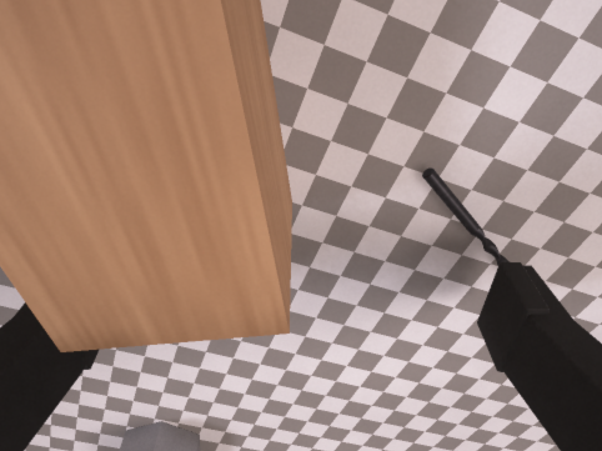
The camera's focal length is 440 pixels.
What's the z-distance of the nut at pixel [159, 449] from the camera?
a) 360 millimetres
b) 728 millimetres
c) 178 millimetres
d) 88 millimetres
c) 178 millimetres
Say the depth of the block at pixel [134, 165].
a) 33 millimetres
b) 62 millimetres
b) 62 millimetres
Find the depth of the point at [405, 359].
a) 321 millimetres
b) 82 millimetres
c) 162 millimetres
c) 162 millimetres
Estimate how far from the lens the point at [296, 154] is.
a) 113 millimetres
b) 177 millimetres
a) 113 millimetres
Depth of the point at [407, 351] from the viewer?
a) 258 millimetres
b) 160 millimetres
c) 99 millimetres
b) 160 millimetres
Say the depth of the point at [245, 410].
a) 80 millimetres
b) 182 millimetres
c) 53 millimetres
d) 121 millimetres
b) 182 millimetres
